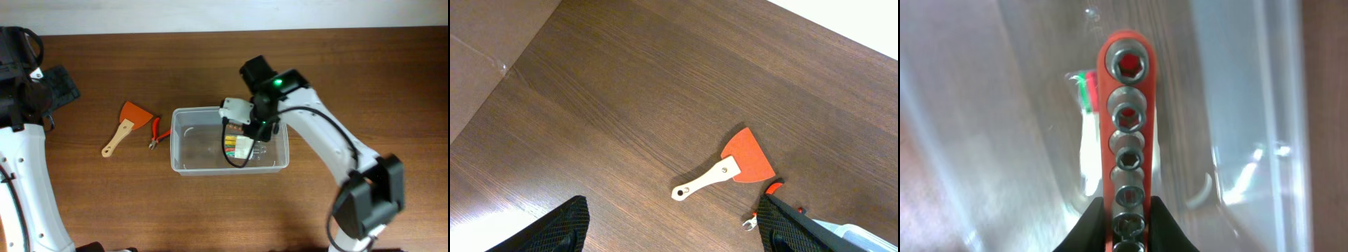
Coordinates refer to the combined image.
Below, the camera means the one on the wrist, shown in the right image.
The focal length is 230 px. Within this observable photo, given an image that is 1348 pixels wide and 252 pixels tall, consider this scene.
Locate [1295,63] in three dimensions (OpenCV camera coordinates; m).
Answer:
(0.156, -0.056, 0.202)

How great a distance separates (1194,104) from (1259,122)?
66 mm

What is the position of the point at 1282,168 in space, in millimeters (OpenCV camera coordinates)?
(158, 43, 223)

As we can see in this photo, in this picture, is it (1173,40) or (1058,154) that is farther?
(1058,154)

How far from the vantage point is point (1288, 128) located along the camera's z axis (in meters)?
0.214

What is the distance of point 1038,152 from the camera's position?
221mm

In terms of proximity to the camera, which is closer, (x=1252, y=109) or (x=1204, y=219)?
(x=1252, y=109)

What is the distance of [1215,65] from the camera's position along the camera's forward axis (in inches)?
7.97

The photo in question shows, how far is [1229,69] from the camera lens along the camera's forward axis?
0.203 metres

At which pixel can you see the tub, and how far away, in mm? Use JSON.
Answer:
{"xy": [1236, 105], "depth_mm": 210}

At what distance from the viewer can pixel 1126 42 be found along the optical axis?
6.4 centimetres

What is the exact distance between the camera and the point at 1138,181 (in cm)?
7.5

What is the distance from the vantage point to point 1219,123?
21.3 cm

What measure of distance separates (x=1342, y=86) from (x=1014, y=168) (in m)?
0.319

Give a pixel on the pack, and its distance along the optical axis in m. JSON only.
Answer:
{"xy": [1087, 91], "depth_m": 0.178}

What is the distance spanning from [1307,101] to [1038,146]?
0.844ft

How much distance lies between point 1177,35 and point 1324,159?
18.9 cm

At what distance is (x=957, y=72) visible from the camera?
0.672ft

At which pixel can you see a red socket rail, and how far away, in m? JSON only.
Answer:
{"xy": [1128, 140], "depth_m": 0.074}

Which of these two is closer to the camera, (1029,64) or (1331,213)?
(1029,64)
